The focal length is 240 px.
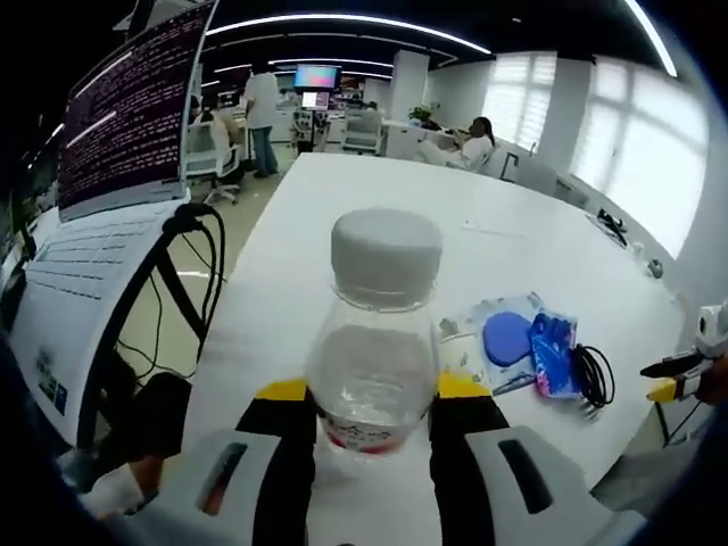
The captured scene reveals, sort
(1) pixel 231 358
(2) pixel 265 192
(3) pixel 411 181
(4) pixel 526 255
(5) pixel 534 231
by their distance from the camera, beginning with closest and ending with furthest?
1. (1) pixel 231 358
2. (4) pixel 526 255
3. (5) pixel 534 231
4. (3) pixel 411 181
5. (2) pixel 265 192

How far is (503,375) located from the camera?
235 millimetres

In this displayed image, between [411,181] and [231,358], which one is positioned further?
[411,181]

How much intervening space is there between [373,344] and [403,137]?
327.5 centimetres

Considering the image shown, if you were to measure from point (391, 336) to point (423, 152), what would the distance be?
271.6 cm

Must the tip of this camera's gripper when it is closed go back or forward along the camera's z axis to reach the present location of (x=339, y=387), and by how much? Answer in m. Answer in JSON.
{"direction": "back", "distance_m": 0.045}

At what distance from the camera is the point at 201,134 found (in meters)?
1.541

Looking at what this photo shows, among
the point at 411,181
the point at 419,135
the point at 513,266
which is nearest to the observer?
the point at 513,266

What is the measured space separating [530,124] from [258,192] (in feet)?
12.660

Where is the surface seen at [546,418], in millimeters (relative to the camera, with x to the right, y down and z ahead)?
(215, 181, 195)

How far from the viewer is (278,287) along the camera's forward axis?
12.46 inches

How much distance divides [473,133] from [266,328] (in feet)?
8.542

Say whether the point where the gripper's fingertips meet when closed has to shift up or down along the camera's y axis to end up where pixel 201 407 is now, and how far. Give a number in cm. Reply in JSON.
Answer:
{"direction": "down", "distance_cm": 8.9}

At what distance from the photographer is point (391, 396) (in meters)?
0.076

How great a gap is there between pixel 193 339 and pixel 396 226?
1.375 meters

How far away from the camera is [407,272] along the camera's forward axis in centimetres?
6.0

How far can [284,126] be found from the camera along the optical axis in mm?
3167

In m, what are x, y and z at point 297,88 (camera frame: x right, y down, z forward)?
(-0.977, -2.388, 2.359)

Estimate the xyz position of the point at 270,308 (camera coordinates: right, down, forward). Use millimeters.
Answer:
(-130, 48, 286)

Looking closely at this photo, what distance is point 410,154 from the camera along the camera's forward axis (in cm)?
290.3

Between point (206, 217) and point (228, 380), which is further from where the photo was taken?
point (206, 217)

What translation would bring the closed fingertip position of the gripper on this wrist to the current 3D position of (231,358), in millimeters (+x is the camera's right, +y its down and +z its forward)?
(-154, 47, 97)

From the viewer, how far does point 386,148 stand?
286.9 cm

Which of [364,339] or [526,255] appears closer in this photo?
[364,339]

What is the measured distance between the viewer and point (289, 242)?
1.314 feet

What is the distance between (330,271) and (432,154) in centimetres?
234.0

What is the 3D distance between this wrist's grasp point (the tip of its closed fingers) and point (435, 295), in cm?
24.2
